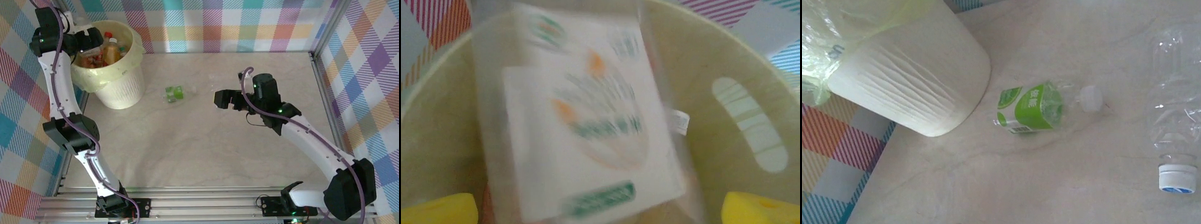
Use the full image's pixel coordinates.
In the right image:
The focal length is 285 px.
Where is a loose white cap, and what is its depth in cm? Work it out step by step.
Pixel: (1091, 98)
Endpoints: (1089, 85), (1092, 111)
Span in the image = √((1092 − 1089)² + (111 − 85)²) = 26 px
Actual span ≈ 3.2 cm
Depth = focal length × actual span / span in the image = 285 × 3.2 / 26 = 35.1 cm
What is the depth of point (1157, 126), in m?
0.299
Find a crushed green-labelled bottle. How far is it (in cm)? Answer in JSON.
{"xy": [1030, 108], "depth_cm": 37.1}
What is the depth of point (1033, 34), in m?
0.522
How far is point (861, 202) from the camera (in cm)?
63.6
